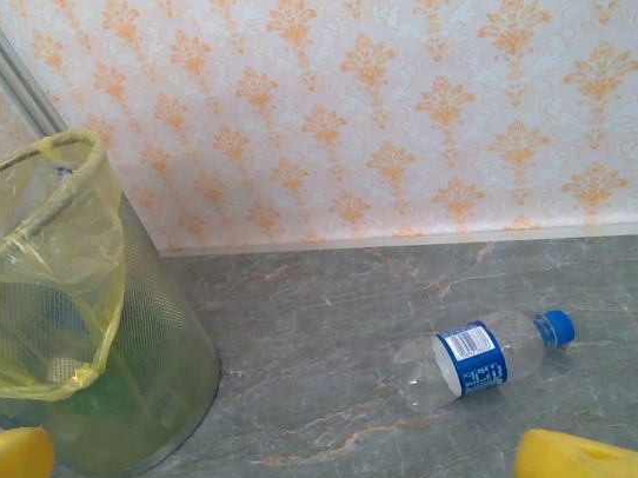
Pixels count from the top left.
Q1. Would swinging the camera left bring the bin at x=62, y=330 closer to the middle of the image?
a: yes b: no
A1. a: yes

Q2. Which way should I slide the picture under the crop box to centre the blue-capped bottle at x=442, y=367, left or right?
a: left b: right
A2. a: left

